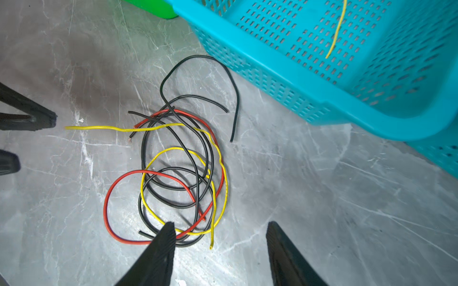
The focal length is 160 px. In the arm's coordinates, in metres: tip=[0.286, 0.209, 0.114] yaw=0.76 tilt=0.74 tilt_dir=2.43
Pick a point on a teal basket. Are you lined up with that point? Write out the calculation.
Teal basket: pixel (384, 84)
Going straight down, the gripper lands at: (232, 209)
Gap right in the picture ≈ 0.144 m
Gap up in the picture ≈ 0.109 m
Picture right, in the arm's axes = (cos(yaw), sin(yaw)) = (cos(0.76), sin(0.76)) = (0.725, 0.689)
Picture up, in the arm's axes = (-sin(yaw), cos(yaw)) = (-0.689, 0.725)
Move = gap right × picture right + gap up × picture up = 0.144 × (0.725, 0.689) + 0.109 × (-0.689, 0.725) = (0.029, 0.178) m
Target = tip + move = (0.286, 0.209) + (0.029, 0.178) = (0.315, 0.387) m
Distance to move = √(0.029² + 0.178²) = 0.180 m
Lined up (within 0.02 m)? 0.180 ≥ 0.02, so no
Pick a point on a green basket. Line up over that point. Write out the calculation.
Green basket: pixel (159, 10)
Going straight down, the gripper lands at: (232, 209)
Gap right in the picture ≈ -0.109 m
Gap up in the picture ≈ 0.272 m
Picture right, in the arm's axes = (cos(yaw), sin(yaw)) = (cos(0.76), sin(0.76)) = (0.725, 0.689)
Picture up, in the arm's axes = (-sin(yaw), cos(yaw)) = (-0.689, 0.725)
Move = gap right × picture right + gap up × picture up = -0.109 × (0.725, 0.689) + 0.272 × (-0.689, 0.725) = (-0.266, 0.122) m
Target = tip + move = (0.286, 0.209) + (-0.266, 0.122) = (0.020, 0.331) m
Distance to move = √((-0.266)² + 0.122²) = 0.293 m
Lined up already (within 0.02 m)? 0.293 ≥ 0.02, so no
